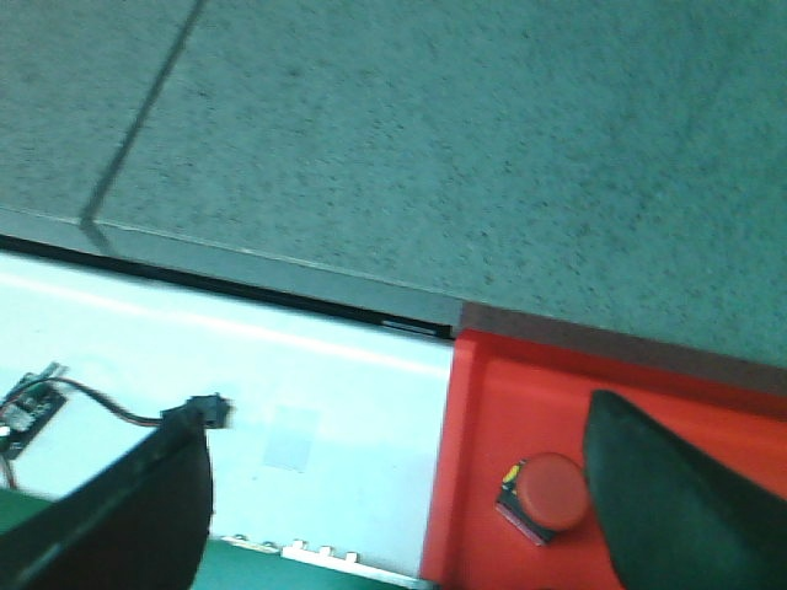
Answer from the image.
In 3D, how far are the fingertips from the red tray at pixel (520, 393)? Answer in mm.

315mm.

How should I move, left or right, to get my gripper in line with the red button at pixel (553, 494)?

Right.

find the forward offset of the red button at pixel (553, 494) from the fingertips along the tool axis
Answer in mm.

157mm.

Report the red button at pixel (553, 494)'s offset above or below the gripper's aim line in the gripper's frame. Answer in mm.

Down: 142mm.

